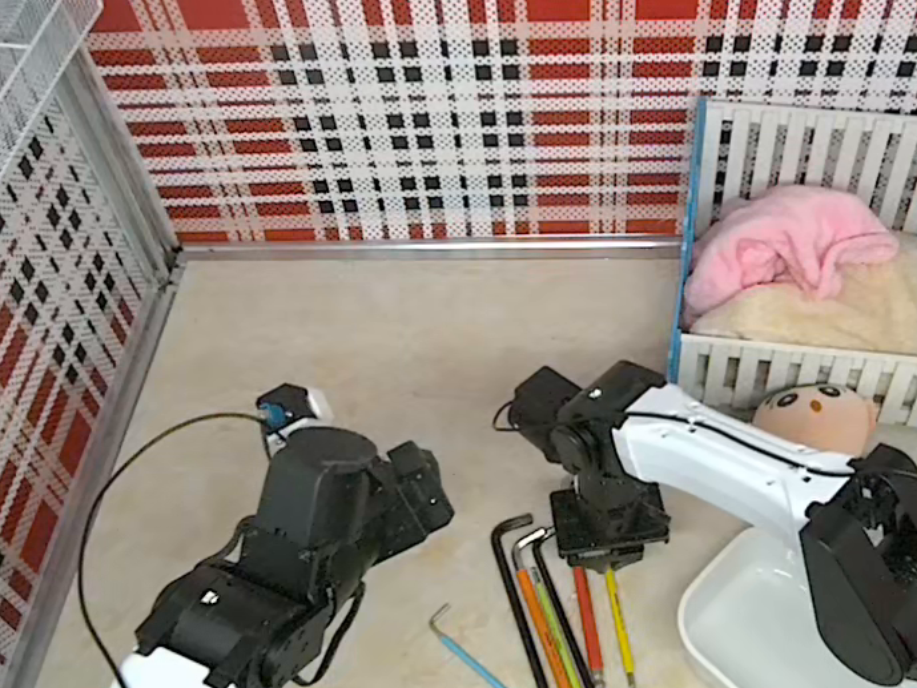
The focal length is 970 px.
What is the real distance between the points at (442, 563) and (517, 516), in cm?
8.7
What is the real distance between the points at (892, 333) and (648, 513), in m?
0.351
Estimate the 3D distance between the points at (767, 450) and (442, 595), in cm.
43.0
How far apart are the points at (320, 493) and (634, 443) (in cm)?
23.4
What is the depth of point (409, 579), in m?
0.960
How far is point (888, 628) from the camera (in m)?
0.585
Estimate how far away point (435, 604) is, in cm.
93.7
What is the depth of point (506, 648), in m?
0.905
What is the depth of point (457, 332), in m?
1.156
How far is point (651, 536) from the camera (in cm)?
87.3
